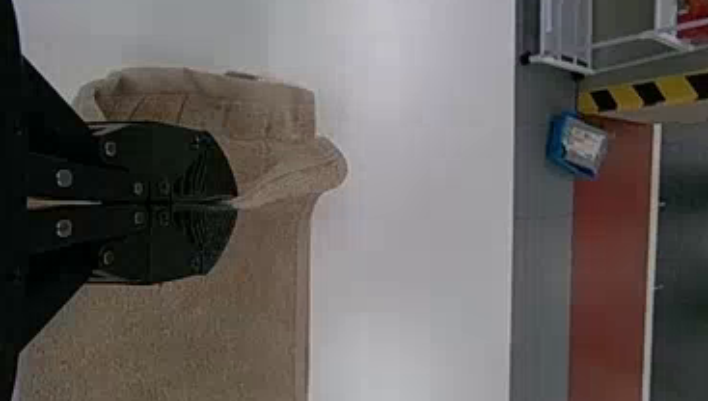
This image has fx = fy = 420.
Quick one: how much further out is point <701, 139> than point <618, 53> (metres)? 1.09 meters
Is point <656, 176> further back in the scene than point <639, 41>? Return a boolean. True
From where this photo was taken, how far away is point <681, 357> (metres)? 2.79 meters
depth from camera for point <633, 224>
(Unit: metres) 2.32 meters
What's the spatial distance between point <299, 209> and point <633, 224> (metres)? 2.62 meters
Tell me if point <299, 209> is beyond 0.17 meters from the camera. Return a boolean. True
